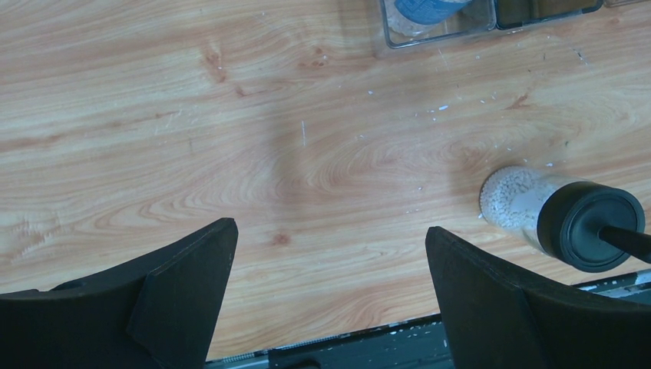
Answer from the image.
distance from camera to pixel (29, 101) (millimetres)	283
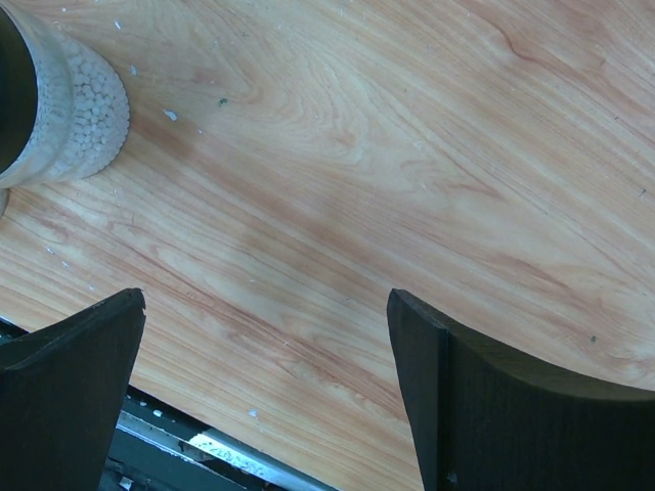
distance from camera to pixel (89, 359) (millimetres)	103
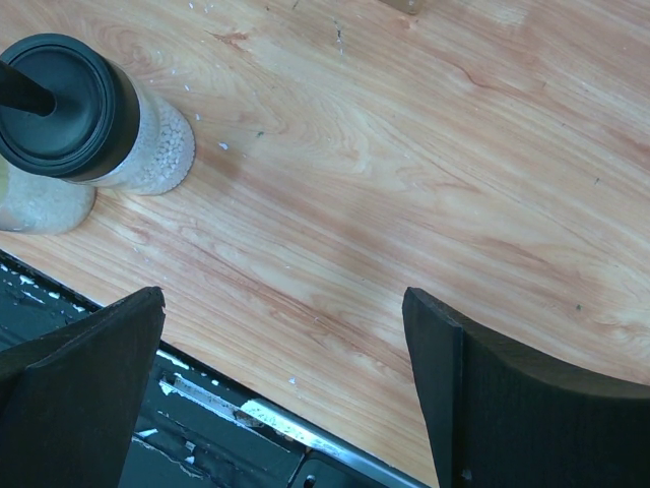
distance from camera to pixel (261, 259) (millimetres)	291
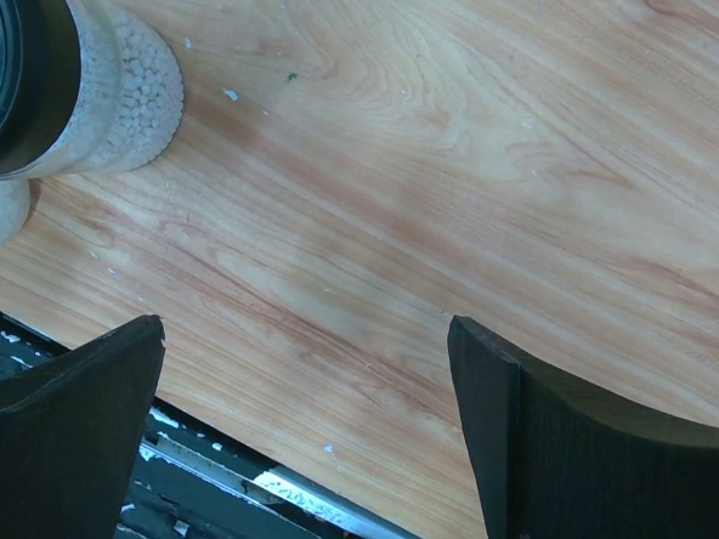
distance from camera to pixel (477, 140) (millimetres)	216
